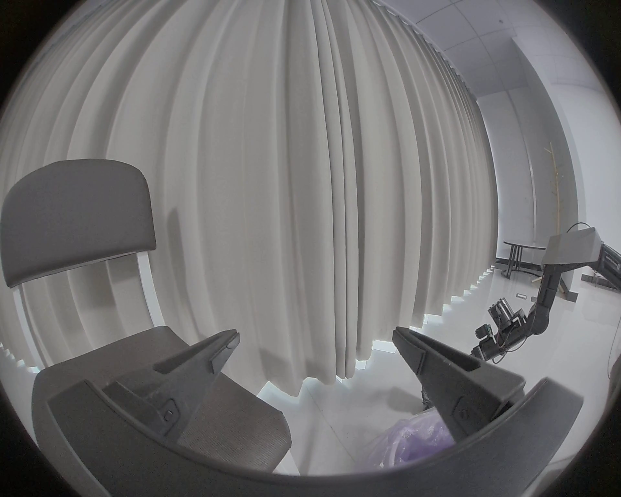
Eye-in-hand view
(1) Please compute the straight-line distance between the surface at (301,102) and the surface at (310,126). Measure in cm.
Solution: Around 10.7 cm.
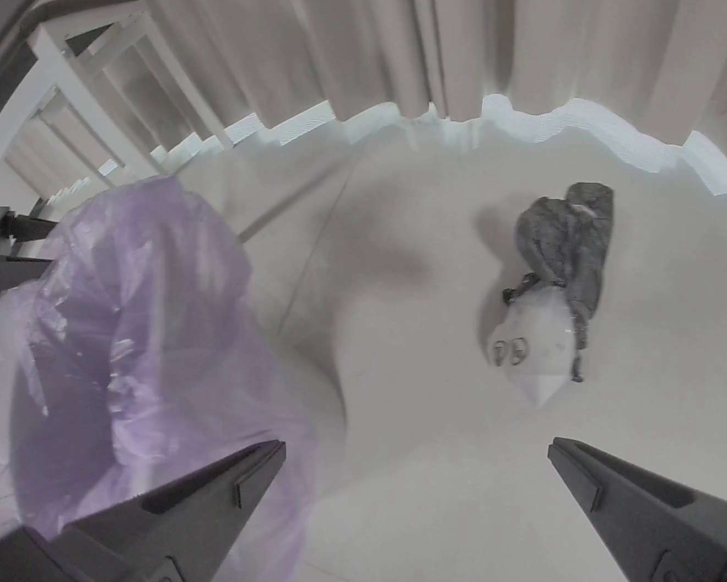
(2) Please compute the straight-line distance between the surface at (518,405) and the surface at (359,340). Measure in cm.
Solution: Around 18.7 cm.
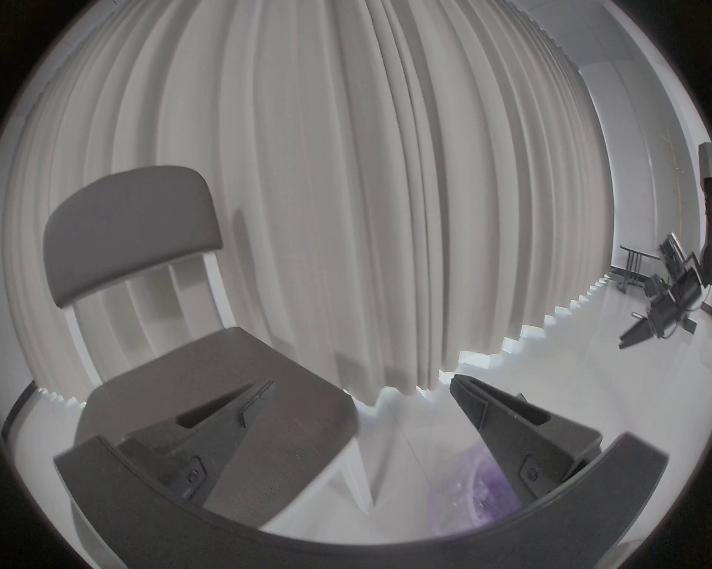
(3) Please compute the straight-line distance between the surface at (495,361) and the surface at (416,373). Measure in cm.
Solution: Around 44.2 cm.
